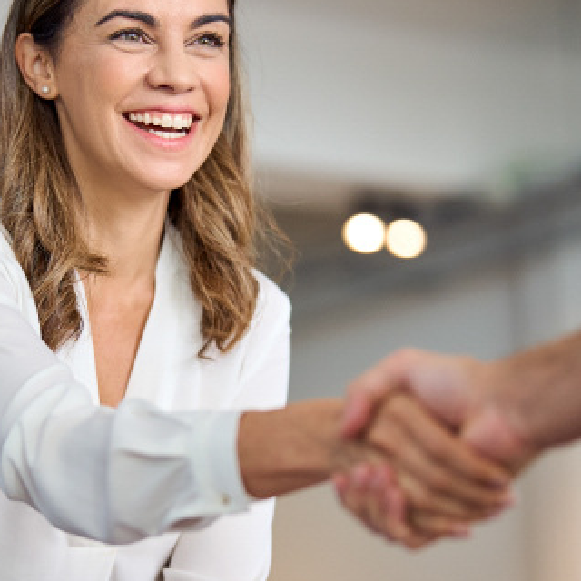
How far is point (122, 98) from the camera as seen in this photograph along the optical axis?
1675 millimetres

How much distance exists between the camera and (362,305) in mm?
6678

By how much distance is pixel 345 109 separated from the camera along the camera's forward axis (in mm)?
5523

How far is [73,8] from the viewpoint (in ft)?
5.67

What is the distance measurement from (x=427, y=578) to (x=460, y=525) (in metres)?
5.23

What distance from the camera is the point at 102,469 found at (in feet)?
3.79

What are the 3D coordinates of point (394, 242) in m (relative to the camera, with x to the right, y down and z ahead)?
(0.38, -0.18, 5.60)

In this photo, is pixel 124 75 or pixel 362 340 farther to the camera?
pixel 362 340

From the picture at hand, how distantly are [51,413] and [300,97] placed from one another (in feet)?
14.1

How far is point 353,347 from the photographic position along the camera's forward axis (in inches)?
262

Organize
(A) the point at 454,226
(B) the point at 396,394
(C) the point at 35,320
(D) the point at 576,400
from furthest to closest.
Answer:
(A) the point at 454,226 > (C) the point at 35,320 > (B) the point at 396,394 > (D) the point at 576,400

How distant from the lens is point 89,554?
1536mm

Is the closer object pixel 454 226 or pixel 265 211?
pixel 265 211

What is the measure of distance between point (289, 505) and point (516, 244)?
155 cm

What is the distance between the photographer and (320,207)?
6010mm

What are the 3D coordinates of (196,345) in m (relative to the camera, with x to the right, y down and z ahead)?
(-0.11, 0.06, 1.71)

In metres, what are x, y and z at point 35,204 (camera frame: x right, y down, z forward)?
(-0.27, -0.09, 1.63)

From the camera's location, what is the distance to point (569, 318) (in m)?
6.02

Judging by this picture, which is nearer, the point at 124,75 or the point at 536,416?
the point at 536,416

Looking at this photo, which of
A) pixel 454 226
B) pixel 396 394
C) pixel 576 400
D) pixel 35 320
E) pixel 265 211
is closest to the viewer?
pixel 576 400

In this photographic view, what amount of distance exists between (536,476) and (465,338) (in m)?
0.66

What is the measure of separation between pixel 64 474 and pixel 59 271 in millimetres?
449

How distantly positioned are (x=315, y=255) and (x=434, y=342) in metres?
0.65
